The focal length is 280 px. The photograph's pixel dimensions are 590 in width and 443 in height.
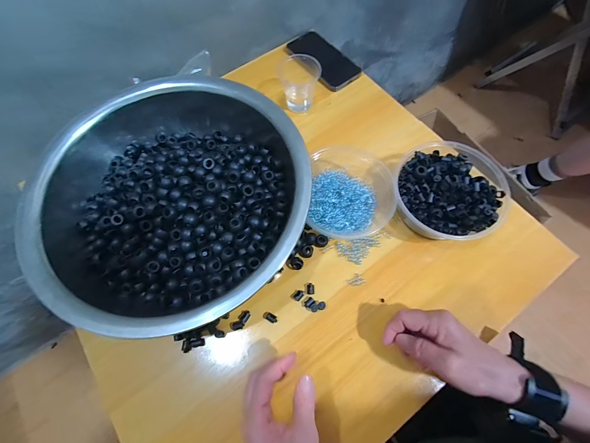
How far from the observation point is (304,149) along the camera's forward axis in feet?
1.125

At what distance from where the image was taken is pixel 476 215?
1.160 ft

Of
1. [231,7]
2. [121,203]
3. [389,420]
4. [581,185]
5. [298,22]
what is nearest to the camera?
[389,420]

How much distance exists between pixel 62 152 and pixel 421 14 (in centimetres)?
90.2

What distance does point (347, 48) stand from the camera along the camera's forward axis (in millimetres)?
674

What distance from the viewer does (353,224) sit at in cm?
38.8

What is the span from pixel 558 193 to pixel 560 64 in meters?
0.492

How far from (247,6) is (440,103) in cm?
92.1

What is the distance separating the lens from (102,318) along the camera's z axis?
27.8 centimetres

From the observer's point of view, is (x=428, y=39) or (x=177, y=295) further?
(x=428, y=39)

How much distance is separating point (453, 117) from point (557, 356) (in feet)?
2.818

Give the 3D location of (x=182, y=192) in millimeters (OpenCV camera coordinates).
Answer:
(-137, -35, 344)

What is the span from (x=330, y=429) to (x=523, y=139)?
1.215 metres

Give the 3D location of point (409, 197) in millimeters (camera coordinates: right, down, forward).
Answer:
(153, -32, 378)

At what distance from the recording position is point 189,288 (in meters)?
0.339

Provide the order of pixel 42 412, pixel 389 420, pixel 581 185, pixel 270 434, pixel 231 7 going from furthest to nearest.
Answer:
pixel 581 185
pixel 42 412
pixel 231 7
pixel 389 420
pixel 270 434

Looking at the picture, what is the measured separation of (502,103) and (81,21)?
4.440 ft

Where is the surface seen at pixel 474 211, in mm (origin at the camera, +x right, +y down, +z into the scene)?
(227, -12, 355)

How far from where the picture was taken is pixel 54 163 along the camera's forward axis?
0.348m

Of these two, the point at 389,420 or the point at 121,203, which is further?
the point at 121,203

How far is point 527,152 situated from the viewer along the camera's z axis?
1042mm

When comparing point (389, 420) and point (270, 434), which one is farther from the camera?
point (389, 420)

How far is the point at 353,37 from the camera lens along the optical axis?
66.5 centimetres
